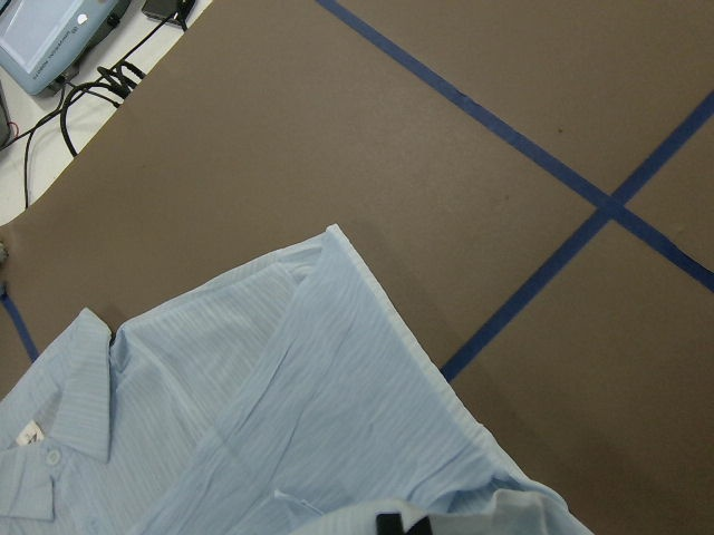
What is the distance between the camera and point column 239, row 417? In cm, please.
Somewhere near 36.5 cm.

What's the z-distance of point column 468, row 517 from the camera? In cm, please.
It's 18.6 cm away.

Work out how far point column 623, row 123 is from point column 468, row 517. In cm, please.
Around 25.9 cm, point to point.

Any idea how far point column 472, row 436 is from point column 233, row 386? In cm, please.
About 17.4 cm, straight-line.

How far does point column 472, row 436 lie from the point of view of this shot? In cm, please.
Looks like 29.9 cm.

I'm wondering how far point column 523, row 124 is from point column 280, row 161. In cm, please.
Best guess: 18.6 cm.

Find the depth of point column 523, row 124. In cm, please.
That's 34.7 cm.

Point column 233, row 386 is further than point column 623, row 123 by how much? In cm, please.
Just about 5.2 cm.

